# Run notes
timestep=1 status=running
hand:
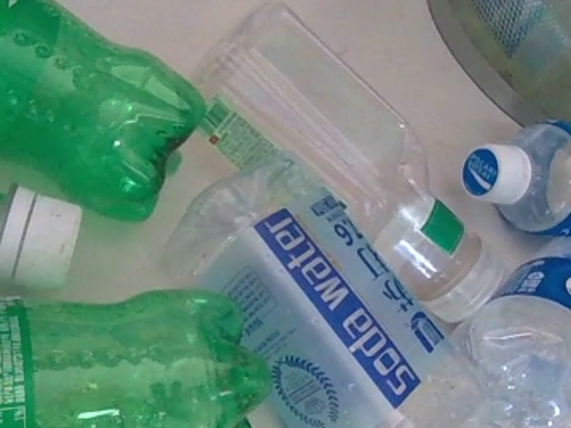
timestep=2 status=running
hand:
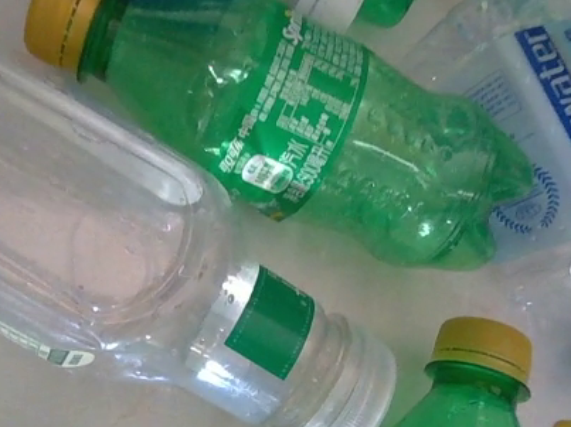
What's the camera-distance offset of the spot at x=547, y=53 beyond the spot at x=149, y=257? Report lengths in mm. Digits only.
82
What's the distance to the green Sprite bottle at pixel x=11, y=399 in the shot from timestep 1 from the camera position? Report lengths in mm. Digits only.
144
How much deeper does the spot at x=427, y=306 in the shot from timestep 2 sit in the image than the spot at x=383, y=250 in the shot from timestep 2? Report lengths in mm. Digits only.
33
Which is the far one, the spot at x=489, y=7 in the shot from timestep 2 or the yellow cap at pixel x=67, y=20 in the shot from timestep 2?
spot at x=489, y=7 in the shot from timestep 2
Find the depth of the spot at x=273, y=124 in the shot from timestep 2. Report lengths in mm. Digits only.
154
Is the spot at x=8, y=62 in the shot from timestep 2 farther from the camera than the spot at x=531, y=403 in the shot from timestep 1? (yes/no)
No.
